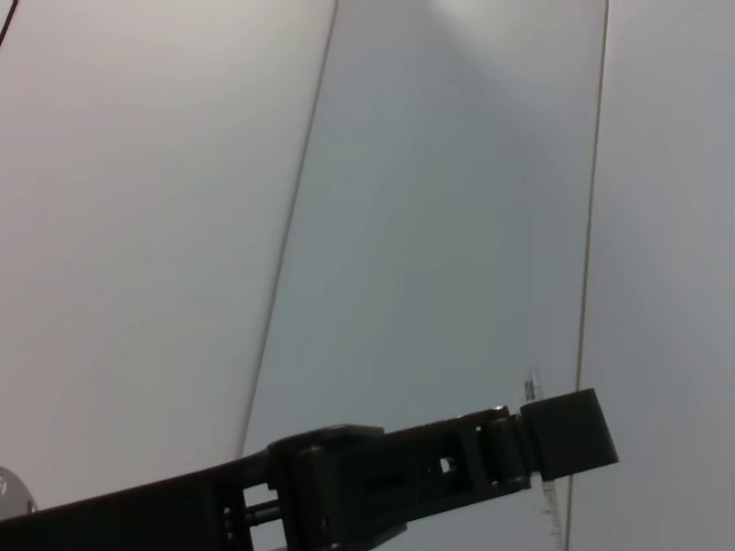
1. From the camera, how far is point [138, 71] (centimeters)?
It's about 76.0 cm away.
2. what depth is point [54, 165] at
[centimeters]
69.6 cm or so.
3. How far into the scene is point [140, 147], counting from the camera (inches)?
Close to 29.6 in.
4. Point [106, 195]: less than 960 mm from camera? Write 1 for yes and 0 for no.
1
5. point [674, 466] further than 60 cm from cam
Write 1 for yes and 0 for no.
0
